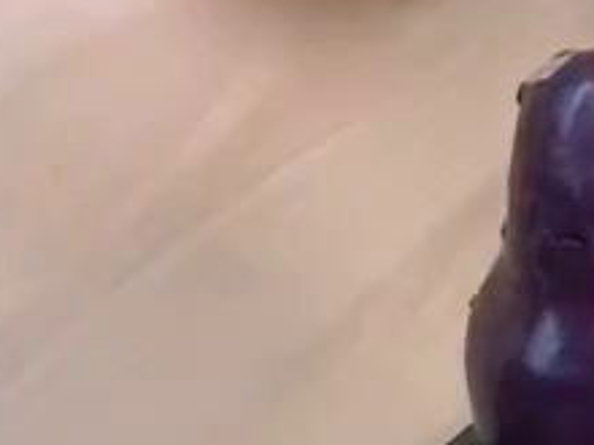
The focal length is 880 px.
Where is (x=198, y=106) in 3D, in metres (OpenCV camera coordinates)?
(-0.018, -0.022, 0.185)

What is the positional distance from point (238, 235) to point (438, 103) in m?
0.053

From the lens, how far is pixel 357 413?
21.6cm

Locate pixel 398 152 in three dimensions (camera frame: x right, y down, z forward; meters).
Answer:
(0.023, -0.016, 0.200)

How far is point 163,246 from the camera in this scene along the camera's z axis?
191 mm

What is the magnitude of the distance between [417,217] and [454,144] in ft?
0.063

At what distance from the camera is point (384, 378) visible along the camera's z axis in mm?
215

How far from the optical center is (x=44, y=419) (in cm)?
19.3

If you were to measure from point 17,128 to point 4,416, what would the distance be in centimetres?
5.8

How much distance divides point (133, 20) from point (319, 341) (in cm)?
7.9

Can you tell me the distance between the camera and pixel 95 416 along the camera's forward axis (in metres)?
0.197

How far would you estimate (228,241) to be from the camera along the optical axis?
7.64 inches

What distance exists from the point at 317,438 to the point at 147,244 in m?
0.064

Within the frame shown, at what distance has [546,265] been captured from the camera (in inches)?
2.81

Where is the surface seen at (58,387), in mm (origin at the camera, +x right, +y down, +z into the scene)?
(-47, 34, 193)

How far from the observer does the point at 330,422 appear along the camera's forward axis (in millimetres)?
214

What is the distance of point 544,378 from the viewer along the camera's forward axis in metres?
0.072

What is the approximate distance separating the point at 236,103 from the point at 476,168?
0.058 meters
